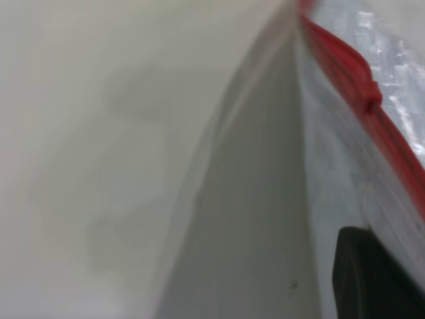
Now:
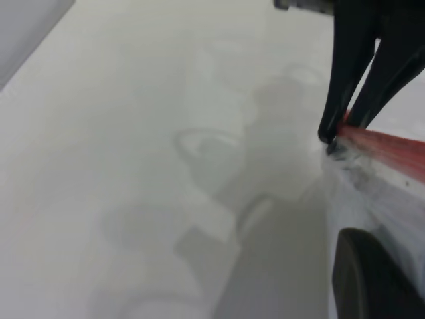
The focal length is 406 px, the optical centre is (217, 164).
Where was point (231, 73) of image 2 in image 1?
out of view
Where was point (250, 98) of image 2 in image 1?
out of view
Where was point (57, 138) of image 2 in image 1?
out of view
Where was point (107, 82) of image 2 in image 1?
out of view
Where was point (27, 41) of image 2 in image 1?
out of view
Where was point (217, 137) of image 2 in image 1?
out of view
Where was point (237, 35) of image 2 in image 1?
out of view
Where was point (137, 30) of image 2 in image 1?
out of view
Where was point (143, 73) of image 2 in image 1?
out of view
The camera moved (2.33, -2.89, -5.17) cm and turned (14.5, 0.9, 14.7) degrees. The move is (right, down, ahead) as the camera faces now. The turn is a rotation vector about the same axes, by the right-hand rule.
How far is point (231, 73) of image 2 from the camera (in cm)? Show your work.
Match in image 1: out of view, so can't triangulate
Depth by eye ≈ 35.0 cm
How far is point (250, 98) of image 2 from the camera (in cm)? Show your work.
Match in image 1: out of view, so can't triangulate
Depth by eye ≈ 33.9 cm
